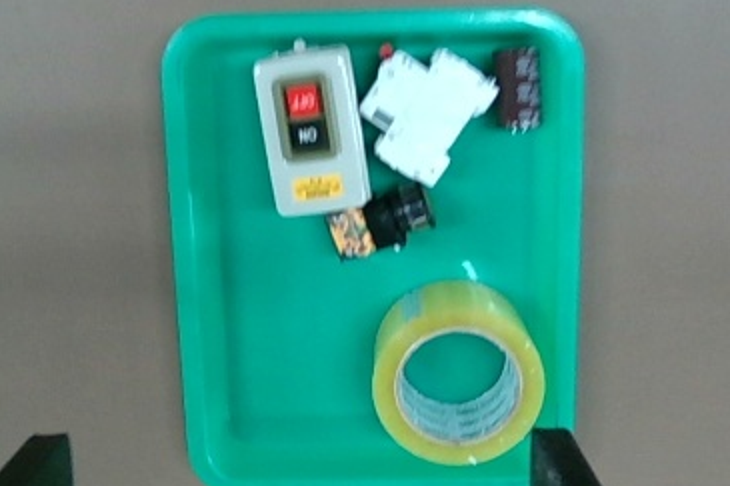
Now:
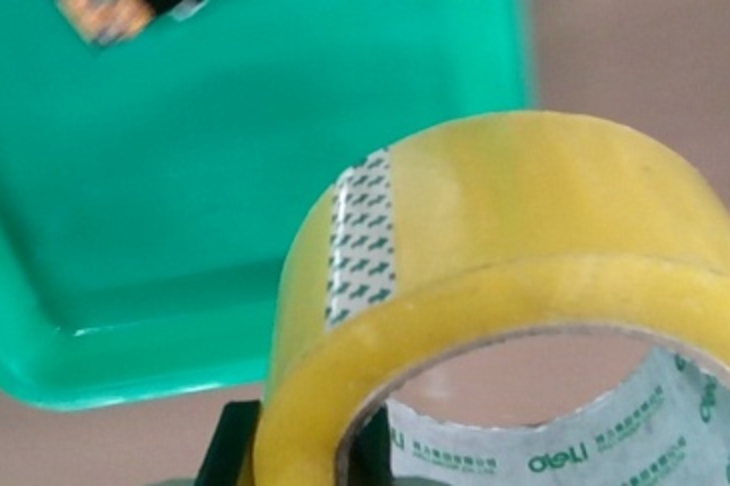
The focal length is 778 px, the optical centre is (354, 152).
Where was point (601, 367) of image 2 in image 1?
out of view
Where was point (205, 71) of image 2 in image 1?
[387, 284]
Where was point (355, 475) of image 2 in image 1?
on the gripper
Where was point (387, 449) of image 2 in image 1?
on the gripper
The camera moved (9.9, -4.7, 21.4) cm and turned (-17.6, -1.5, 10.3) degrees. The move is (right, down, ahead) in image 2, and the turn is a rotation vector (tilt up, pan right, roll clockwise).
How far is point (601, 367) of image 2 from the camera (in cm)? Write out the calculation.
In image 1: out of view, so can't triangulate
Depth by eye ≈ 40.0 cm
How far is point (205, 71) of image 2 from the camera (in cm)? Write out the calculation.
In image 1: (387, 284)
Lens distortion: small
Corrected for the turn = (387, 284) rotated by (17.6, 1.5, -10.3) degrees = (409, 34)
Parallax in x = 409 - 205 = 204 px
Pixels from centre = 409 - 354 = 55 px
Depth = (focal length × move right - pixels from centre × move ahead) / parallax = (778 × 9.9 - 55 × 21.4) / 204 = (7702.2 - 1177) / 204 = 6525.2 / 204 = 32.0 cm
